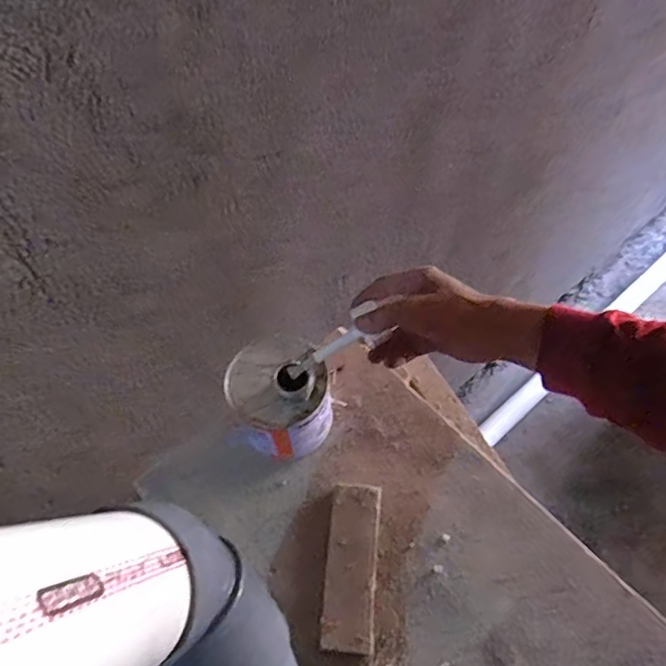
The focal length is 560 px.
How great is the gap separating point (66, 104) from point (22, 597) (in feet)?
1.774

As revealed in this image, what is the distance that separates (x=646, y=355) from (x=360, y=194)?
2.324 ft

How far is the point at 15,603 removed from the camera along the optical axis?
0.589 ft

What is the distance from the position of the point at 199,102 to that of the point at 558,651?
694mm

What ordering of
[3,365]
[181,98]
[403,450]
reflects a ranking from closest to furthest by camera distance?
[403,450] → [181,98] → [3,365]

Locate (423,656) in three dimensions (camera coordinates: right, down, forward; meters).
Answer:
(0.080, 0.284, 0.487)

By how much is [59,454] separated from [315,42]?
756 mm

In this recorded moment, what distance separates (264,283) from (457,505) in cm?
55.1

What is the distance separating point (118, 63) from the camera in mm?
584

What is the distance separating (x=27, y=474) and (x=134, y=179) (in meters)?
0.525

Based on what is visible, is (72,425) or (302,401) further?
(72,425)

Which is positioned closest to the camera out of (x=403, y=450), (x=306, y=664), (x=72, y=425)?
(x=306, y=664)

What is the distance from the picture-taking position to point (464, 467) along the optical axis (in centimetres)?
57.4

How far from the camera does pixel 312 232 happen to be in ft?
3.223

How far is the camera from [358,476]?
0.572 m

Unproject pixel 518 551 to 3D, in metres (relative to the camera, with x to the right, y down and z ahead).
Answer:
(0.177, 0.209, 0.530)

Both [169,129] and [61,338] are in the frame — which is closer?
[169,129]

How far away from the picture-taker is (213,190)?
780 millimetres

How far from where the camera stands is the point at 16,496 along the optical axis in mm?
881

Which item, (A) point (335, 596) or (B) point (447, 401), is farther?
(B) point (447, 401)

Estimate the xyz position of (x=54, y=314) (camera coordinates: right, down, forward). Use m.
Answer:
(-0.365, -0.025, 0.729)

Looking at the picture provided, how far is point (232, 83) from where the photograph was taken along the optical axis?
701 mm

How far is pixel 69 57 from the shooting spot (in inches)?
21.71
